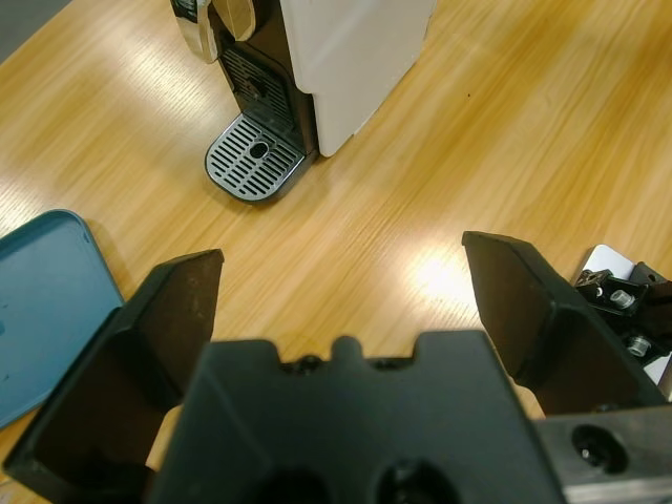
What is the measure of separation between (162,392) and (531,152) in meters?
0.395

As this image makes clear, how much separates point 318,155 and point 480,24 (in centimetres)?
26.8

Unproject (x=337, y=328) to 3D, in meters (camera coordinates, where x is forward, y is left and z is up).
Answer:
(0.297, 0.005, -0.053)

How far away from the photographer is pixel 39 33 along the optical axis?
1.235 ft

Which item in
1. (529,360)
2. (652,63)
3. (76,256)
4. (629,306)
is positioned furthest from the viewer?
(652,63)

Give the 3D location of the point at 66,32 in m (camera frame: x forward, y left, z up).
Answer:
(0.376, 0.350, 0.305)

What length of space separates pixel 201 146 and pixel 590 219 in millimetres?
420

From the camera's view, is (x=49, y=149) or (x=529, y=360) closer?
(x=529, y=360)

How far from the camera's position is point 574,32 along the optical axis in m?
0.376

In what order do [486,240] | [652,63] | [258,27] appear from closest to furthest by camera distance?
1. [486,240]
2. [258,27]
3. [652,63]

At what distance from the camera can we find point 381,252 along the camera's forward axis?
1.029 feet

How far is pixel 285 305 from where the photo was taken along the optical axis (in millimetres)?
302

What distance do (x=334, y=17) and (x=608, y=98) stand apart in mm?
355

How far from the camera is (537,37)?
37.3cm

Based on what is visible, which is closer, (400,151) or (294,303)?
(294,303)

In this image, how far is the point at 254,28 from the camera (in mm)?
184

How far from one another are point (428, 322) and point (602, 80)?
36.1cm

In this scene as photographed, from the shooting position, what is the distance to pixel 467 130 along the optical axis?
1.129ft

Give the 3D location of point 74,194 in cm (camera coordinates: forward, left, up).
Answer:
(32.6, 28.4, 8.2)

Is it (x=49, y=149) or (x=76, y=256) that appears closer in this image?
(x=76, y=256)

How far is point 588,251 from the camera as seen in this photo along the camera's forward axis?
315mm

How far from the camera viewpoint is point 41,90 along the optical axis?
356mm

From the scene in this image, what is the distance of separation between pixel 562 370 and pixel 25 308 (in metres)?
0.425
